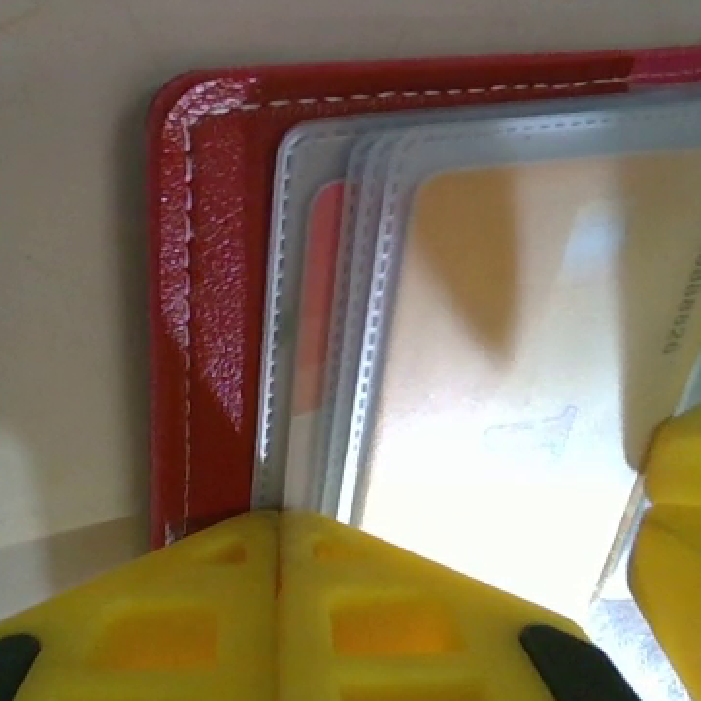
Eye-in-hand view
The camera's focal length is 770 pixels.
measured fingertip distance to the tan credit card at (x=538, y=366) (cm) = 4.0
